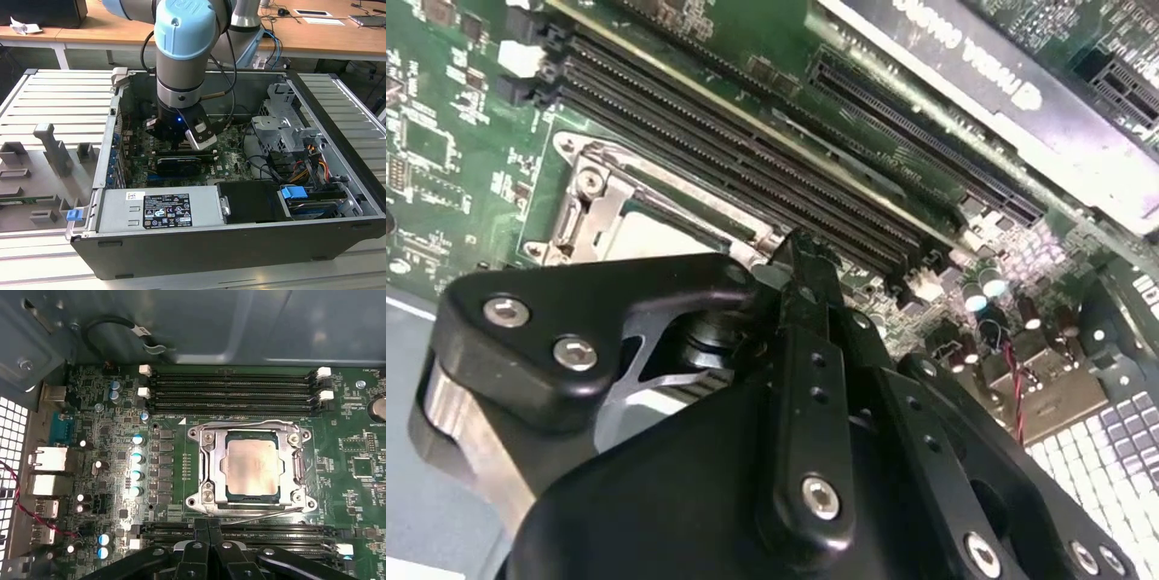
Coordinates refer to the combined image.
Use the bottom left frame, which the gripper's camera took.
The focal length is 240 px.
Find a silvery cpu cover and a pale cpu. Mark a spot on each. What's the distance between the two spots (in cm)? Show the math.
Silvery cpu cover: pixel (212, 472), depth ≈ 18.9 cm
Pale cpu: pixel (250, 466), depth ≈ 18.7 cm
Gap across the image ≈ 3.0 cm
Depth gap = 18.9 - 18.7 = 0.2 cm
Straight-line distance = √(gap across the image² + depth gap²) = √(3.0² + 0.2²) = 3.0 cm
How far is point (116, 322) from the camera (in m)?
0.161
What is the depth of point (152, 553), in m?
0.105
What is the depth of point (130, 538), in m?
0.177
